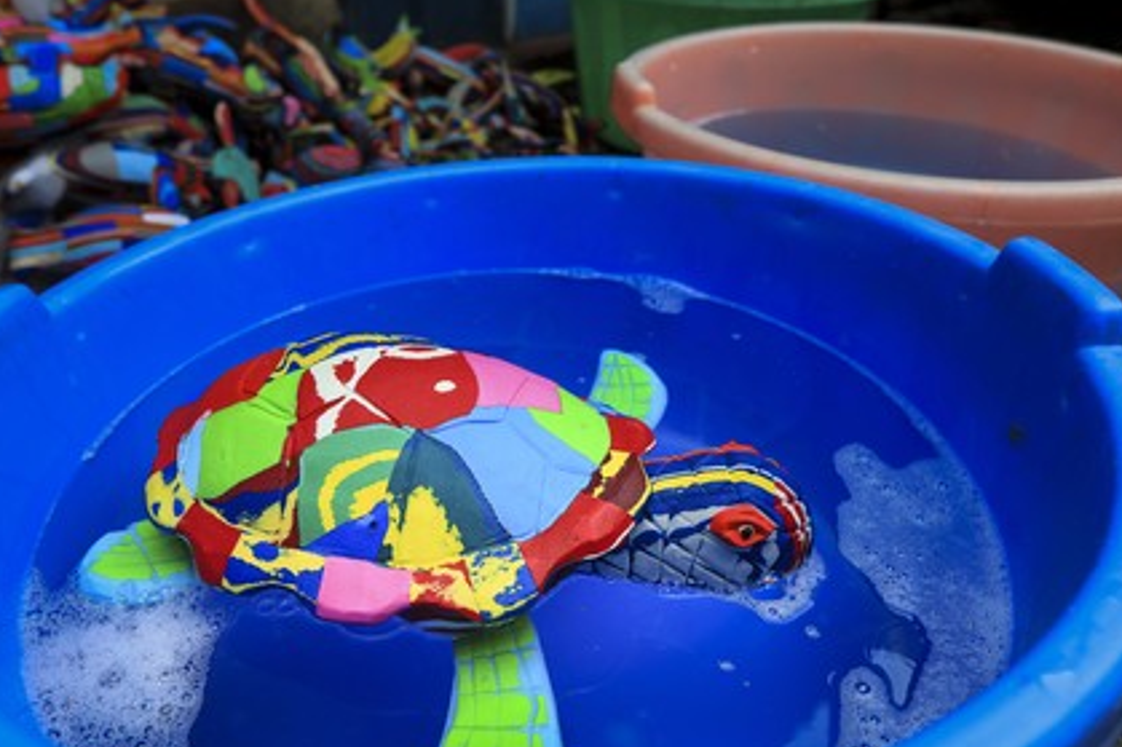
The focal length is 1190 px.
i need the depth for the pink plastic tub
The pink plastic tub sits about 115.8 cm away.
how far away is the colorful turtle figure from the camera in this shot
Close to 59.4 cm.
